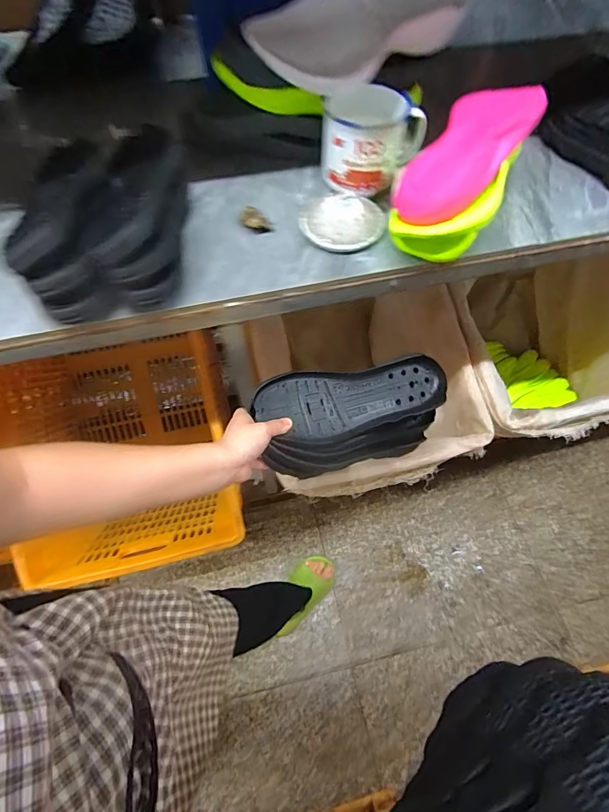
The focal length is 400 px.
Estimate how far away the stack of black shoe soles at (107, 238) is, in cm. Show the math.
Opposite edges: (91, 140), (91, 322)
Physical size ≈ 20.7 cm
Size in the image = 322 − 140 = 182 px
Depth = focal length × physical size ÷ size in the image = 400 × 20.7 ÷ 182 = 45.5 cm
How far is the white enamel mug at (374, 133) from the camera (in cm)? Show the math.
Opposite edges: (370, 83), (370, 198)
Physical size ≈ 14.9 cm
Size in the image = 198 − 83 = 115 px
Depth = focal length × physical size ÷ size in the image = 400 × 14.9 ÷ 115 = 51.8 cm
